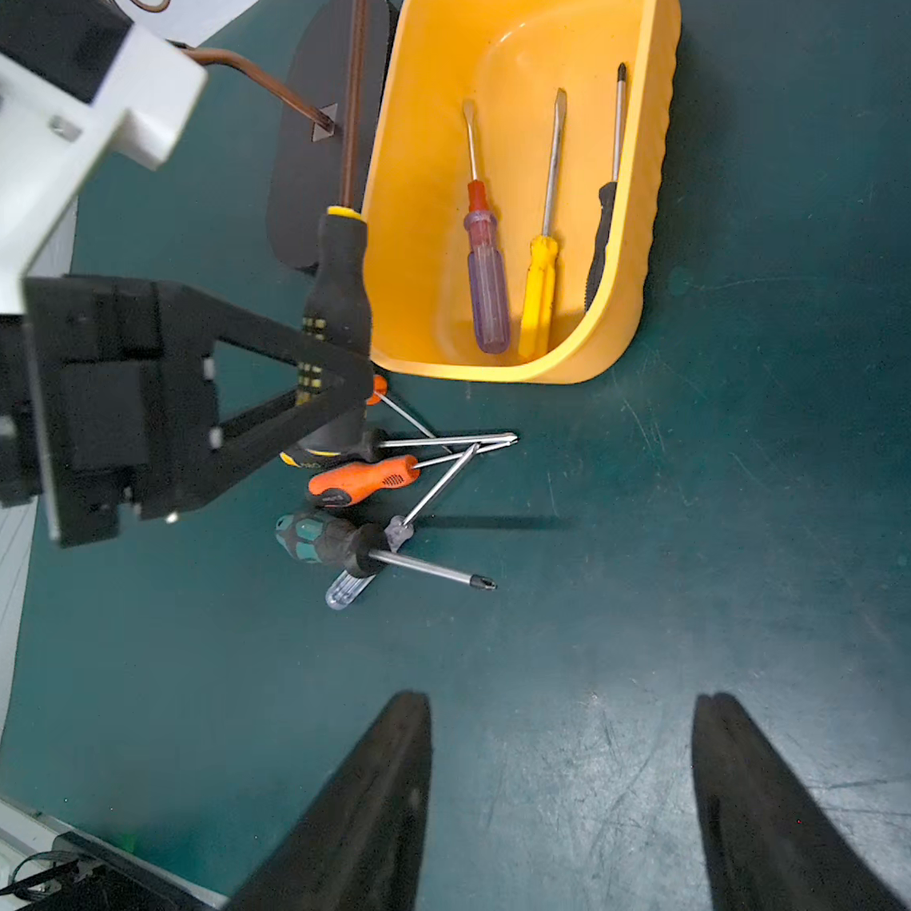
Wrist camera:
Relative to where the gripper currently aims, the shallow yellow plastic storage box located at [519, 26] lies 0.015 meters to the left and 0.149 meters up.
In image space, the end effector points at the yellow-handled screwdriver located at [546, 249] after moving up.
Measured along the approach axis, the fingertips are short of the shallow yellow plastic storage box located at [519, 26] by 0.365 meters.
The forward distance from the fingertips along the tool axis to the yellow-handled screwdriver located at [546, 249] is 0.258 meters.
